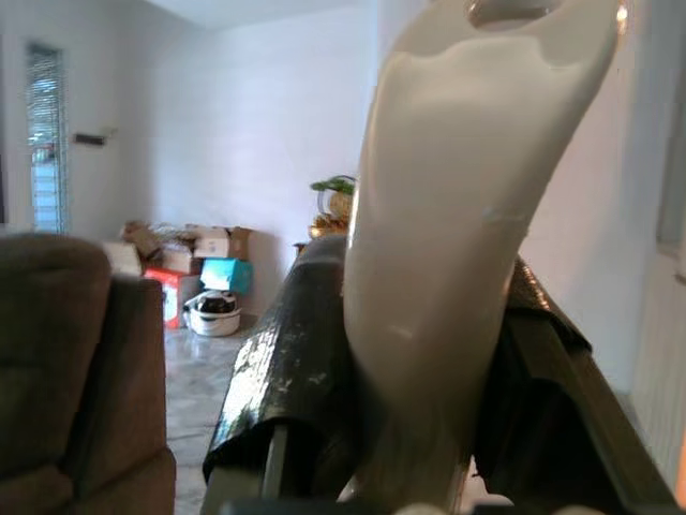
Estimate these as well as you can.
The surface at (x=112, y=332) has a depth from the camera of 843 mm.
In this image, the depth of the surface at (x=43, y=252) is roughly 786 mm.
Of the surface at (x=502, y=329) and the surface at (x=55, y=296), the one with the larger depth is the surface at (x=55, y=296).
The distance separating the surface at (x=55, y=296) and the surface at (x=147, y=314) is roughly 164 mm.
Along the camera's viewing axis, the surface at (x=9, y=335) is 770 mm out.
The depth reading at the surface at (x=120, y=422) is 832 mm.
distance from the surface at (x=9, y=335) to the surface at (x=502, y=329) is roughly 948 mm
